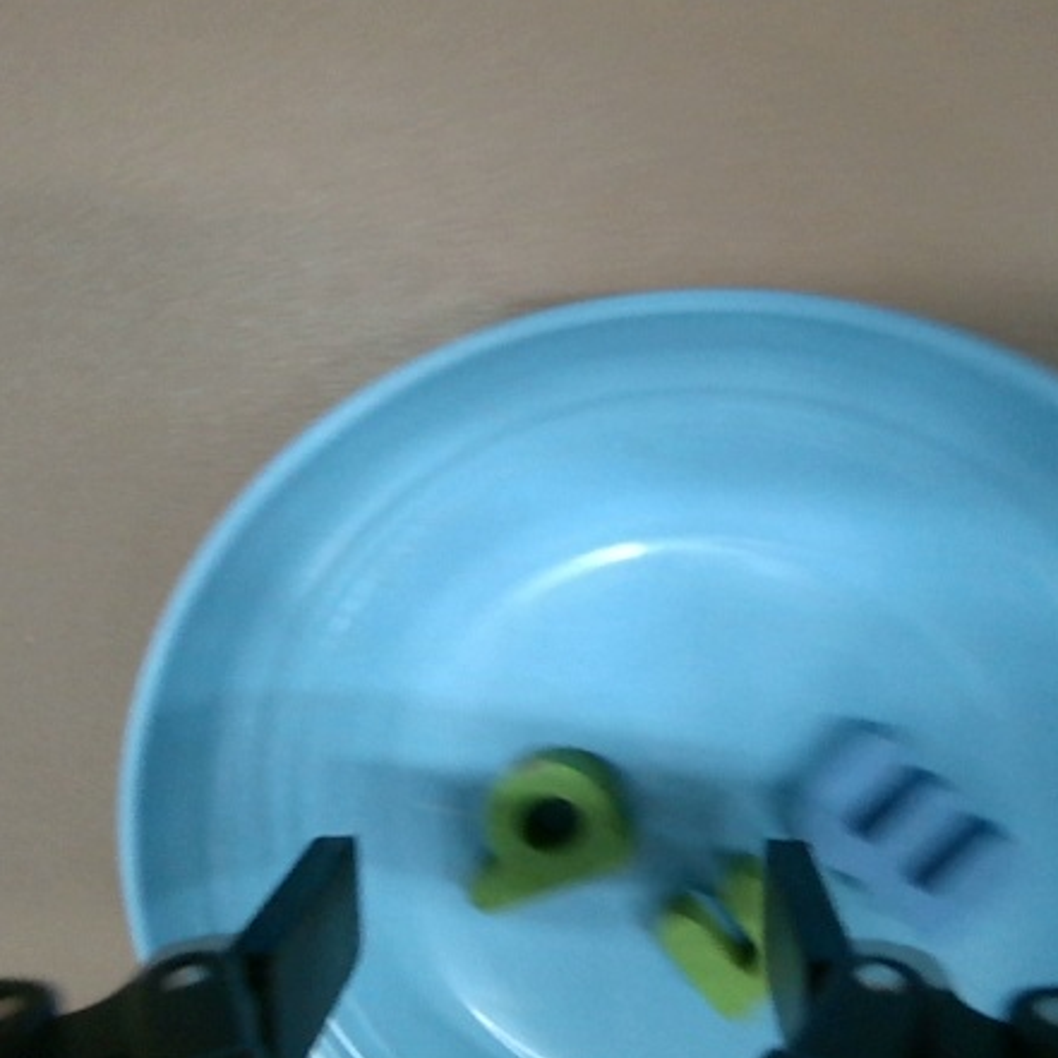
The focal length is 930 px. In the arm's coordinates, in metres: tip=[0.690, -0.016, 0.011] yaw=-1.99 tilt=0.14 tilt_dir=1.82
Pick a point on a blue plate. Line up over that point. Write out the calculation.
Blue plate: at (660, 531)
Going straight down, the gripper lands at: (561, 902)
Gap right in the picture: about 0.019 m
Gap up in the picture: about 0.066 m
Picture right, in the arm's axes = (cos(yaw), sin(yaw)) = (cos(-1.99), sin(-1.99)) = (-0.407, -0.913)
Picture up, in the arm's axes = (-sin(yaw), cos(yaw)) = (0.913, -0.407)
Move = gap right * picture right + gap up * picture up = 0.019 * (-0.407, -0.913) + 0.066 * (0.913, -0.407) = (0.053, -0.044) m
Goal = tip + move = (0.690, -0.016) + (0.053, -0.044) = (0.743, -0.060) m
Length of the move = sqrt(0.053^2 + (-0.044)^2) = 0.069 m
Lined up before moving (within 0.02 m)? 0.069 >= 0.02, so no
